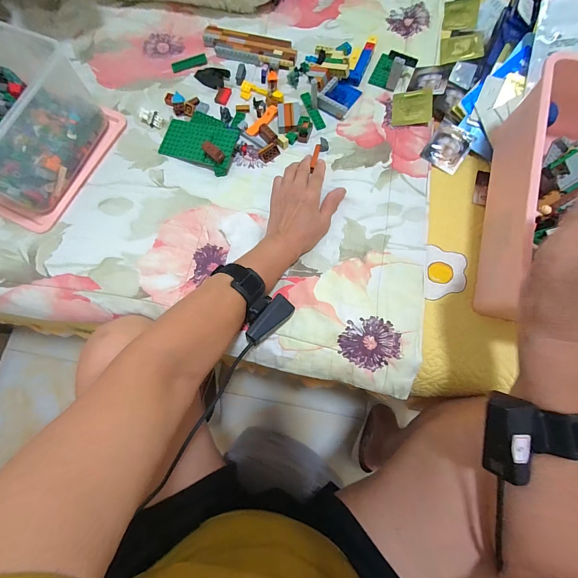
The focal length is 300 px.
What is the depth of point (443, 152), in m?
0.45
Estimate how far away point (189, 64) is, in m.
0.53
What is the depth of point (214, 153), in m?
0.44
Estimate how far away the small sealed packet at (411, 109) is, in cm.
47.8
